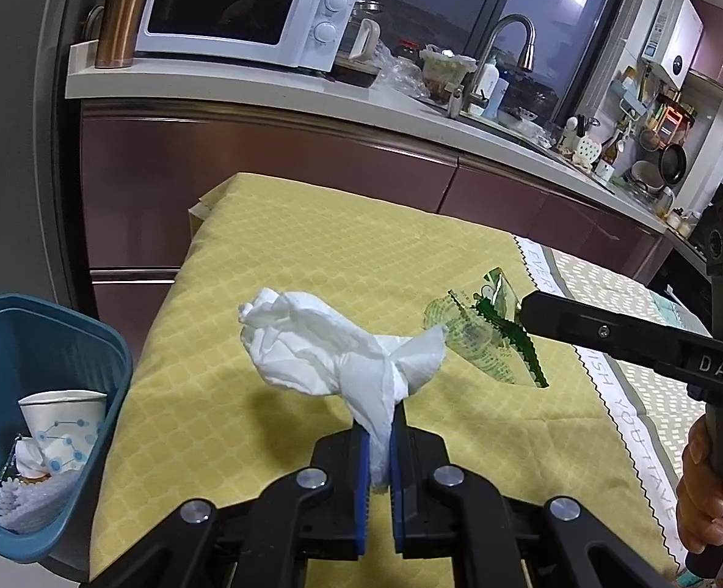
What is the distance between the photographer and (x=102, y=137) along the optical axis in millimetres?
436

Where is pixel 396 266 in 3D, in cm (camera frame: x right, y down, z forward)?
(3.1, -2.4, 32.5)

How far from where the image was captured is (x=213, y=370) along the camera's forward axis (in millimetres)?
185

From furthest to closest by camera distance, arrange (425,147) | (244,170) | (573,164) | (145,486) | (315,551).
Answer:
(573,164), (425,147), (244,170), (145,486), (315,551)

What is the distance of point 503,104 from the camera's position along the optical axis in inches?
50.74

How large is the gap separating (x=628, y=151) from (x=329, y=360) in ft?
7.396

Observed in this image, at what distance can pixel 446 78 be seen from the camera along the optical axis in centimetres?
105.1

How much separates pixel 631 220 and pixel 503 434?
1399mm

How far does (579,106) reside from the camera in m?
1.505

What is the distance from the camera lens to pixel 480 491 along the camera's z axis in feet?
0.235

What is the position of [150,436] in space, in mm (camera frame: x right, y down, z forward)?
(-99, 65, 146)

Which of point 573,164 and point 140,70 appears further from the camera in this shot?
point 573,164

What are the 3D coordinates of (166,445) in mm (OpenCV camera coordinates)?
(-90, 69, 145)

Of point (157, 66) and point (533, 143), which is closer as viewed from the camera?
point (157, 66)

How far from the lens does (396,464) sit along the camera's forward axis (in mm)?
86

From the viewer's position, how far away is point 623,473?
0.677 ft

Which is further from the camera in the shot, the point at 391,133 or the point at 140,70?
the point at 391,133

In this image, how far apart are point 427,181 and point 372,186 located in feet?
0.396

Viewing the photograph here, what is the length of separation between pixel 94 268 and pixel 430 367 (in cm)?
68.6

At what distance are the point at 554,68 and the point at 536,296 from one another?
185.8 centimetres

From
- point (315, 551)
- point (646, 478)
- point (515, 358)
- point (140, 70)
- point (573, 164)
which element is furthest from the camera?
point (573, 164)

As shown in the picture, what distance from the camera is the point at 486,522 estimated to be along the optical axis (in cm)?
6.2

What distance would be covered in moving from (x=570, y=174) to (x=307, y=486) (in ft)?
3.473
